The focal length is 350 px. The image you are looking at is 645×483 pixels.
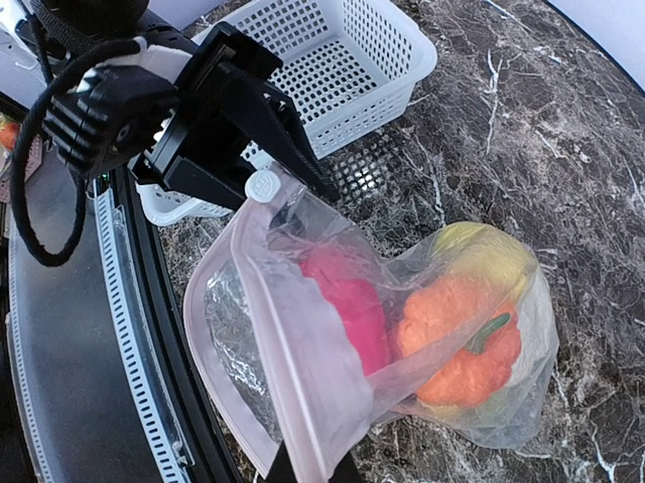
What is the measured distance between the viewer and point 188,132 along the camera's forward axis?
158 millimetres

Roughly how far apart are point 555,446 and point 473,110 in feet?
1.28

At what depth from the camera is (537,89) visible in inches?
13.63

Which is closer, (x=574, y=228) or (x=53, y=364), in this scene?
(x=574, y=228)

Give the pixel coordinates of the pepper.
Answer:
(348, 302)

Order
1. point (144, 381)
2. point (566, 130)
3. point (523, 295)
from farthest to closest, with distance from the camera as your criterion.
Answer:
point (144, 381) > point (566, 130) > point (523, 295)

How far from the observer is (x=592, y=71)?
0.33 meters

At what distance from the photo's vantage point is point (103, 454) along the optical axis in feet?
1.31

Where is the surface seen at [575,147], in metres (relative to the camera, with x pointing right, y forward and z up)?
(0.311, 0.315, 0.112)

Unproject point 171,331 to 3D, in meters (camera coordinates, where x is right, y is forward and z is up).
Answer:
(-0.183, 0.414, -0.116)

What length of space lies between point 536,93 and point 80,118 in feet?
1.53

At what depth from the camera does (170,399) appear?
38.9cm

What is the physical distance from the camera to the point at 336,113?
0.969ft

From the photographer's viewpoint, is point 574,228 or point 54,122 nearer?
point 54,122

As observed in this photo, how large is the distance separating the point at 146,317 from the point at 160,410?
12.9cm

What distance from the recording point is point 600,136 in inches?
12.07

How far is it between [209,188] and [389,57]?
31.3 centimetres

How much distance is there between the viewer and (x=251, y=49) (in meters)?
0.17
